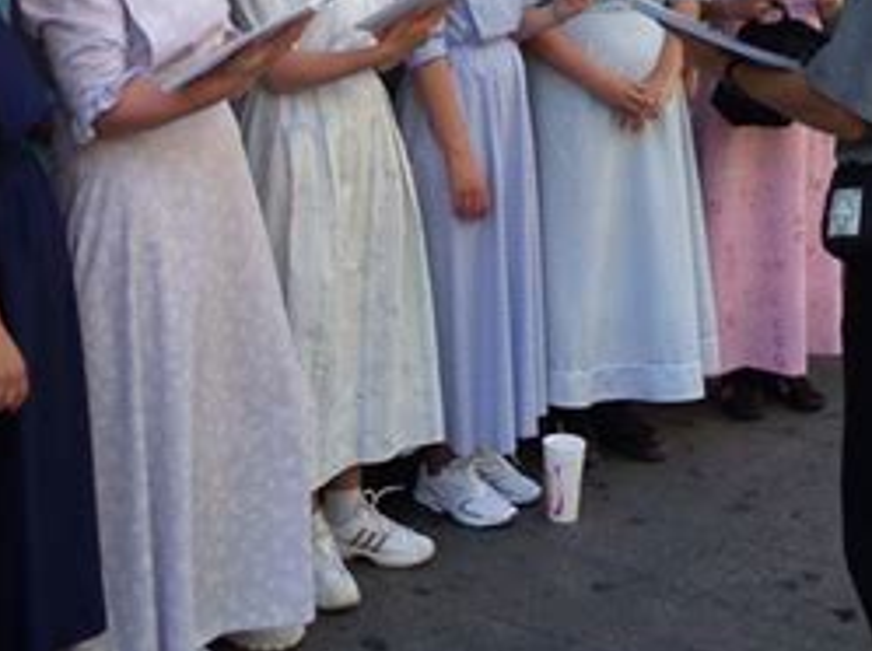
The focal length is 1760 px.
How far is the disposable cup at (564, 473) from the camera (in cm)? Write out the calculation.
Edges: (564, 432), (564, 525)
Real size ≈ 20.8 cm
Size in pixels = 525 - 432 = 93 px
Distance from the camera = focal length · real size / size in pixels = 1760 · 20.8 / 93 = 393.6 cm
